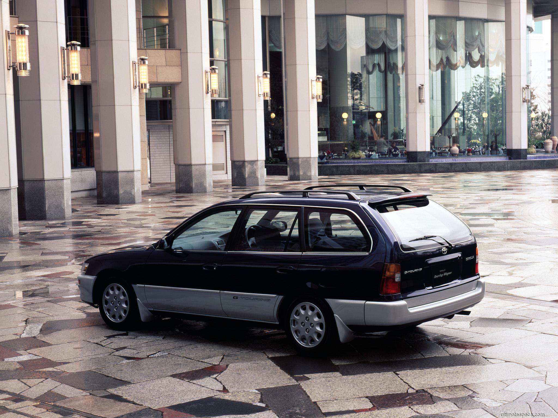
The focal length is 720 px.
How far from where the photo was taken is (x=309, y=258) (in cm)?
630

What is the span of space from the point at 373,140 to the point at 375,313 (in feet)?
133

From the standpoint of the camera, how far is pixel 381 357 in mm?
6207

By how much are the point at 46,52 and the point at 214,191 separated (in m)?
10.5

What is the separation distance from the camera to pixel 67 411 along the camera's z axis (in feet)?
16.6

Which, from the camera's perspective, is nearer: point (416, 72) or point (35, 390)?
point (35, 390)

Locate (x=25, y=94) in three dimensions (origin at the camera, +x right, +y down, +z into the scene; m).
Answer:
(-6.32, -2.86, 17.86)

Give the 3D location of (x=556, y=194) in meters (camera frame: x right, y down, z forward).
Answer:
(8.72, -0.44, 22.48)

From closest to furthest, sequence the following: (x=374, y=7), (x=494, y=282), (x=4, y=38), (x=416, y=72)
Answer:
(x=494, y=282), (x=4, y=38), (x=416, y=72), (x=374, y=7)

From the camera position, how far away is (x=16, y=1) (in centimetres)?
1778

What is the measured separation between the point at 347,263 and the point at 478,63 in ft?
151

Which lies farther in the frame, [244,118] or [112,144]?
[244,118]

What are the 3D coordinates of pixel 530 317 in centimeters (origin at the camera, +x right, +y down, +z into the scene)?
(260, 113, 741)

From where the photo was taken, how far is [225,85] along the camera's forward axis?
35062 millimetres

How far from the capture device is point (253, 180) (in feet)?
94.1

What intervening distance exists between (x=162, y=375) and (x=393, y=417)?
200cm

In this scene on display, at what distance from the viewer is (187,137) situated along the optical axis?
2600 cm

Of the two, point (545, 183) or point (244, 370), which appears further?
point (545, 183)

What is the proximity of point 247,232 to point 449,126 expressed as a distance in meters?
41.9

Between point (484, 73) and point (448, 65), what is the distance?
2919 millimetres

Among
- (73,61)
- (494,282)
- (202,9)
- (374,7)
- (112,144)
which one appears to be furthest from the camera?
(374,7)

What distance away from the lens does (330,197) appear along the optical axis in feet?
21.6

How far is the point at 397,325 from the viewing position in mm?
5875
